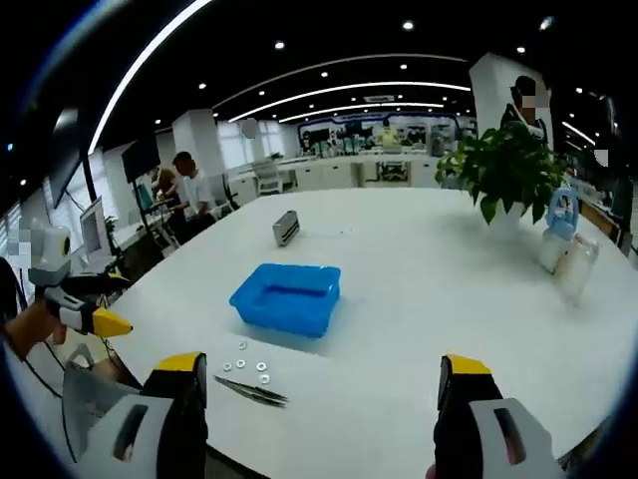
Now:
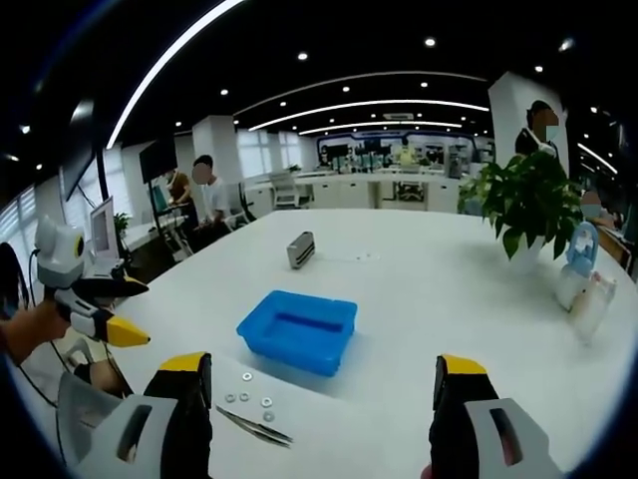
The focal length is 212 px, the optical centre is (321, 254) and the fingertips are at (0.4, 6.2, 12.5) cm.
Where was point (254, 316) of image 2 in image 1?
[245, 288]
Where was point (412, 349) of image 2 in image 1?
[397, 311]
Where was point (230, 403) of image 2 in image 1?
[227, 372]
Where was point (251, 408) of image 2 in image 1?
[247, 374]
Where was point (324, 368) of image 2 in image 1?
[313, 331]
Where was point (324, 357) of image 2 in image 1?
[313, 321]
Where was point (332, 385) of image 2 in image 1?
[321, 345]
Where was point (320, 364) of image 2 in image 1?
[309, 328]
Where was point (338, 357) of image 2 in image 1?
[326, 320]
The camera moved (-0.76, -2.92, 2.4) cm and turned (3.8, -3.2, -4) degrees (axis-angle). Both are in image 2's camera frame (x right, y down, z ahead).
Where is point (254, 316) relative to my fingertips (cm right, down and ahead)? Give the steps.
Match in image 1: (245, 288)
Lens distortion: too large to triangulate
Depth by eye ≈ 34.0 cm
Right of the camera ≈ -11.5 cm
Down from the camera ≈ 10.7 cm
From the fingertips = (right, down, depth) − fingertips = (-11.5, 10.7, 34.0) − (0.4, 6.2, 12.5) = (-11.9, 4.5, 21.5) cm
Between the fingers? no
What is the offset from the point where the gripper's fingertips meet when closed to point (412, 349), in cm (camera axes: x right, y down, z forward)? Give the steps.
Match in image 1: (397, 311)
Lens distortion: too large to triangulate
Depth by eye ≈ 28.7 cm
Right of the camera ≈ 14.2 cm
Down from the camera ≈ 15.0 cm
From the fingertips = (right, down, depth) − fingertips = (14.2, 15.0, 28.7) − (0.4, 6.2, 12.5) = (13.8, 8.8, 16.2) cm
Between the fingers? no
